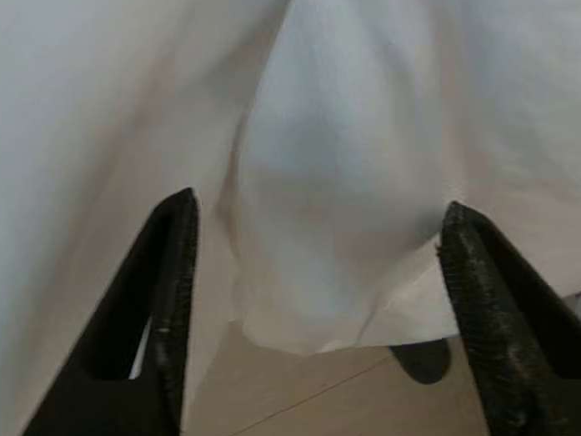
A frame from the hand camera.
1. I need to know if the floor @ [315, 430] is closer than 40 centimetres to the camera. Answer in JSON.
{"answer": false}
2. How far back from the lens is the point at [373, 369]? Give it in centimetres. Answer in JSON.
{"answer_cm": 88.9}
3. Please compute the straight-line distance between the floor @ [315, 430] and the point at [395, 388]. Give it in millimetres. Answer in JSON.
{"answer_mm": 154}
